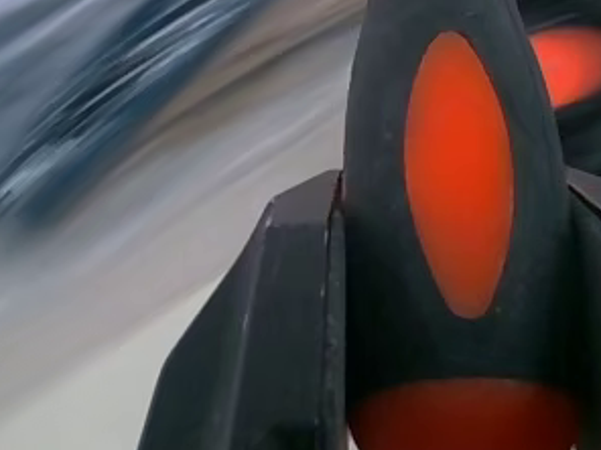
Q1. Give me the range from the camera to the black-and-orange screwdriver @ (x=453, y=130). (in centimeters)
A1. 7.8

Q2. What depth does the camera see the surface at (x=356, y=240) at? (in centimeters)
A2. 7.8

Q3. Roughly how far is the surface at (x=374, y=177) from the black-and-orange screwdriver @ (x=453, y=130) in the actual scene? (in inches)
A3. 0.4

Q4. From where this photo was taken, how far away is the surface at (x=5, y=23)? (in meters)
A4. 0.395

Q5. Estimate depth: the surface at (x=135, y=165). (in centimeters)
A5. 33.9

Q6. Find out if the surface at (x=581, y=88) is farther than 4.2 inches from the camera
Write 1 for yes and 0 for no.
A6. 1

